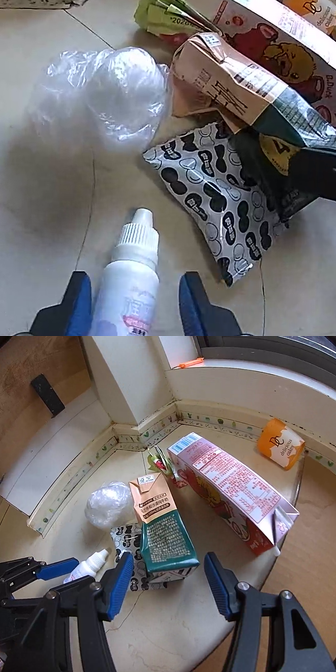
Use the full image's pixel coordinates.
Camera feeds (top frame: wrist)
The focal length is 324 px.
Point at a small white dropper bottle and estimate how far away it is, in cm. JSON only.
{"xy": [119, 308], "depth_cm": 11.2}
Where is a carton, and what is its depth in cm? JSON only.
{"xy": [235, 82], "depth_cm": 14.3}
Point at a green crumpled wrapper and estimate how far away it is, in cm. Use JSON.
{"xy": [164, 12], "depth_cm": 17.4}
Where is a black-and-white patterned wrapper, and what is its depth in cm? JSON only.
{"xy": [211, 196], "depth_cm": 14.3}
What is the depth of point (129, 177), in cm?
16.3
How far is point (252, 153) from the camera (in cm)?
15.6
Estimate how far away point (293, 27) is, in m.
0.161
